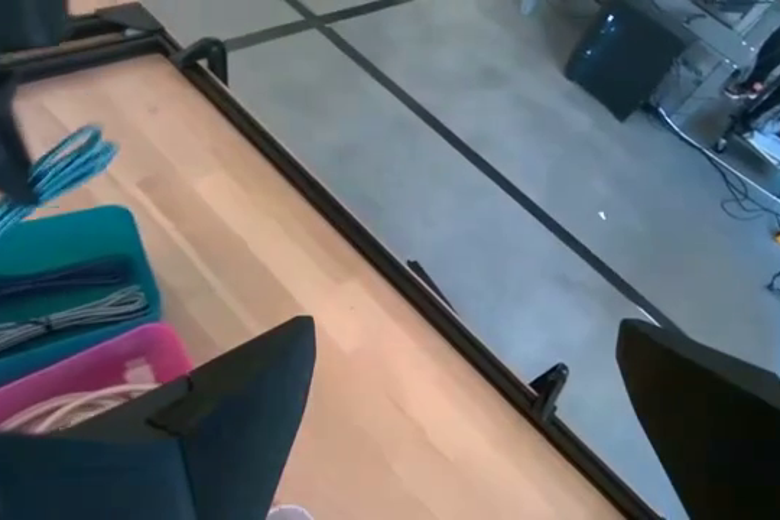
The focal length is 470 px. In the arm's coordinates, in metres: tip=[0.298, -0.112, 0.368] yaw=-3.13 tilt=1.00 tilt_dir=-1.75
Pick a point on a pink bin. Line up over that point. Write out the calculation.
Pink bin: at (137, 358)
Spot straight below the gripper: (313, 518)
Error right in the image ≈ -0.170 m
Error up in the image ≈ 0.110 m
Image right, in the arm's axes = (cos(yaw), sin(yaw)) = (cos(-3.13), sin(-3.13)) = (-1.000, -0.012)
Image up, in the arm's axes = (-sin(yaw), cos(yaw)) = (0.012, -1.000)
Move = error right · image right + error up · image up = -0.170 · (-1.000, -0.012) + 0.110 · (0.012, -1.000) = (0.171, -0.108) m
New position = tip + move = (0.298, -0.112) + (0.171, -0.108) = (0.469, -0.220) m
Distance to move = √(0.171² + (-0.108)²) = 0.202 m
Already lined up (within 0.02 m)? 0.202 ≥ 0.02, so no
